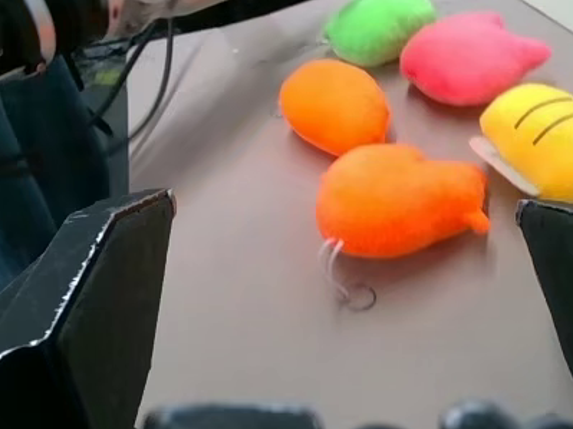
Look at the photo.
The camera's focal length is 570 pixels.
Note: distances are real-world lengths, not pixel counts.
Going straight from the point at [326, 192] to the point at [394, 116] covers 138 mm.
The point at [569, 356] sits 88 mm from the camera.
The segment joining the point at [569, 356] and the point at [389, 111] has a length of 333 mm.
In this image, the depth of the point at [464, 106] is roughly 423 mm.
